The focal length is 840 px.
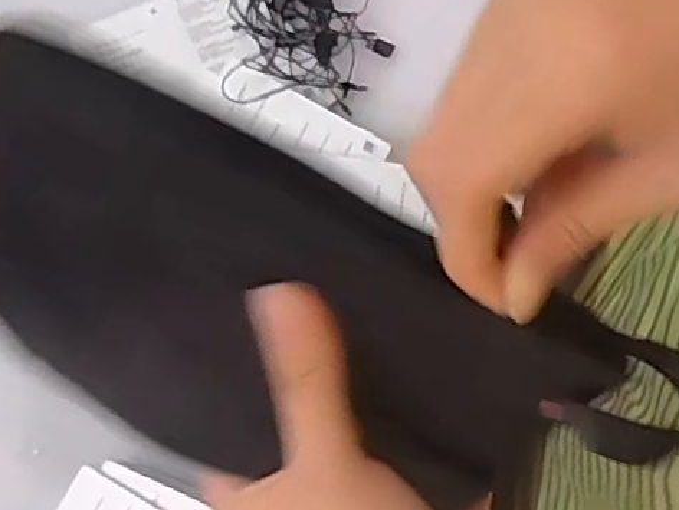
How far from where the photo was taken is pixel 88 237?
0.229 m

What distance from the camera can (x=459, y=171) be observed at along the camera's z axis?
0.637ft

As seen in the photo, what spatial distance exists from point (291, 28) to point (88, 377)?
0.229m

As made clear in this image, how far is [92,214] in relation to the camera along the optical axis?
0.227 metres

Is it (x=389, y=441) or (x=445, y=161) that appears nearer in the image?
(x=445, y=161)

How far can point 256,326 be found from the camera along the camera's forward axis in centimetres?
23.4

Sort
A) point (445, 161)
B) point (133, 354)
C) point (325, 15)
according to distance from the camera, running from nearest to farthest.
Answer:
point (445, 161) < point (133, 354) < point (325, 15)

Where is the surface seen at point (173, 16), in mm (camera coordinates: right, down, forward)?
(-83, -120, 426)

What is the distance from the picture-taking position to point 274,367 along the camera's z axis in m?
0.238

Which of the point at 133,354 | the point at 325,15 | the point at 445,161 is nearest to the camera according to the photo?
the point at 445,161

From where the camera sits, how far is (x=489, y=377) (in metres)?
0.231

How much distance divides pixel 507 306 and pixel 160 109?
0.104 m

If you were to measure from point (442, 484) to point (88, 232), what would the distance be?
122 mm

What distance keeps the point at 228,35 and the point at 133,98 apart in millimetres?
206

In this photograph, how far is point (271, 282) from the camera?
0.229m

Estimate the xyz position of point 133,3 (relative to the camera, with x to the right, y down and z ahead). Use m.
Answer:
(-0.105, -0.129, 0.436)

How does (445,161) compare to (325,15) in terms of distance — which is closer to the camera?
(445,161)

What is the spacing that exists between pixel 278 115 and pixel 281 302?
0.607 ft

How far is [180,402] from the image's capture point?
24.5 centimetres

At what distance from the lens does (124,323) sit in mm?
238

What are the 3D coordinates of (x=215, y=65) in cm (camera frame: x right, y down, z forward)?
(-6.1, -9.4, 41.9)

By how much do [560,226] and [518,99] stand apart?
4.0 centimetres
